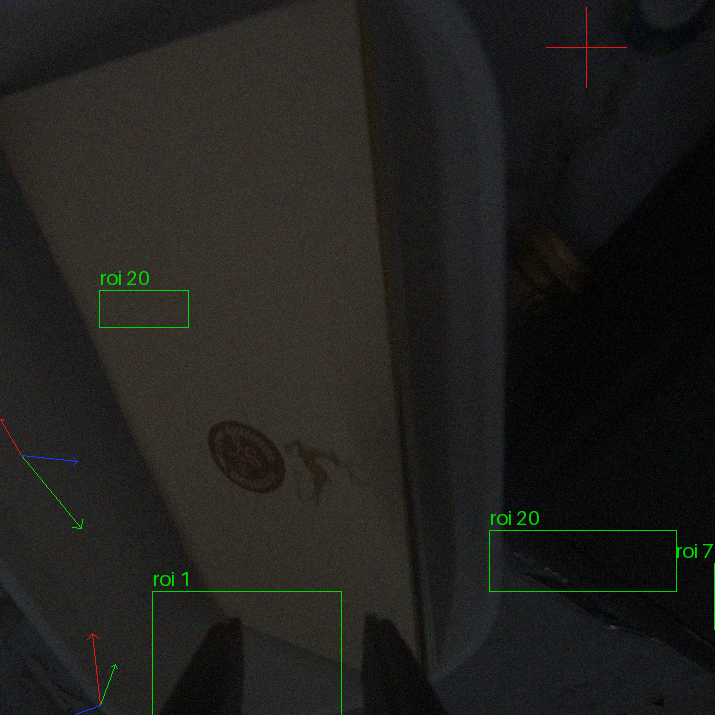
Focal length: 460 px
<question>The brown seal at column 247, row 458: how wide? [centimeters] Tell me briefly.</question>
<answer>My estimate is 3.0 cm.</answer>
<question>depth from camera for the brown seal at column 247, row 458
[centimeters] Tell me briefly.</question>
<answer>Somewhere near 15.9 cm.</answer>
